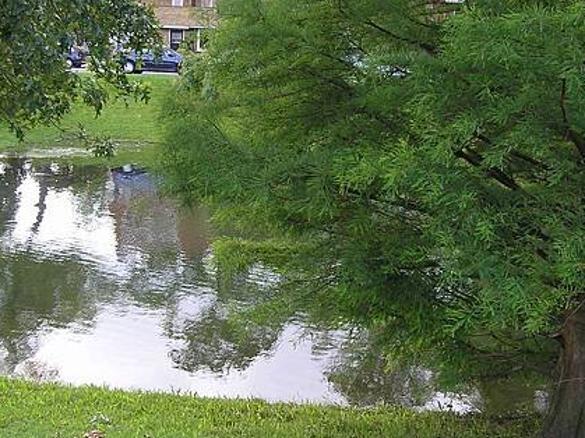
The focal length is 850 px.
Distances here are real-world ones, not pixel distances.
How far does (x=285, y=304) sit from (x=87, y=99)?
2.22 metres

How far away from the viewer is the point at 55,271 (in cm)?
1426

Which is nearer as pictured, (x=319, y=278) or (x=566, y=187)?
(x=566, y=187)

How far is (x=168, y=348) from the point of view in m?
11.1

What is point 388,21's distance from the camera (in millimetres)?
5854

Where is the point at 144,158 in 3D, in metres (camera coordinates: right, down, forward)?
(-1.22, -0.50, 7.04)

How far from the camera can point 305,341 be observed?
11.4 meters

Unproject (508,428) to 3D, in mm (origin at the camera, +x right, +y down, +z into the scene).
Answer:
(1909, 1854, 7412)

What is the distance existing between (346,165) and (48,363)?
6.36 meters

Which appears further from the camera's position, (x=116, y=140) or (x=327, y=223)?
(x=116, y=140)

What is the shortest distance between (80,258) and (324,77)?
10.1m

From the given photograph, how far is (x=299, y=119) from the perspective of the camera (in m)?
6.26

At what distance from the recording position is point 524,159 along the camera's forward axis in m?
5.99

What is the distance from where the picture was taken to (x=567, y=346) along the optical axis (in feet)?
21.1

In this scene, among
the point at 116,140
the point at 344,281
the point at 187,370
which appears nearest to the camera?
the point at 344,281

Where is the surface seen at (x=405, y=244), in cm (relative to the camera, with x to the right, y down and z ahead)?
(76, 17, 565)

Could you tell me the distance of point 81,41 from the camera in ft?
17.5

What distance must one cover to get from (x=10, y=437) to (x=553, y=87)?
474cm

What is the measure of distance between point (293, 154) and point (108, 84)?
162cm

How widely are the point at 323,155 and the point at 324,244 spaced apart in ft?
3.31

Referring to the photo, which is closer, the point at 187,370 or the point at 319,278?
the point at 319,278

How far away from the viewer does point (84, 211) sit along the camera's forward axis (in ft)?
64.5

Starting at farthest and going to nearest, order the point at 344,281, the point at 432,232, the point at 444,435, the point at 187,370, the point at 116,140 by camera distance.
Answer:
the point at 116,140 > the point at 187,370 > the point at 444,435 > the point at 344,281 > the point at 432,232
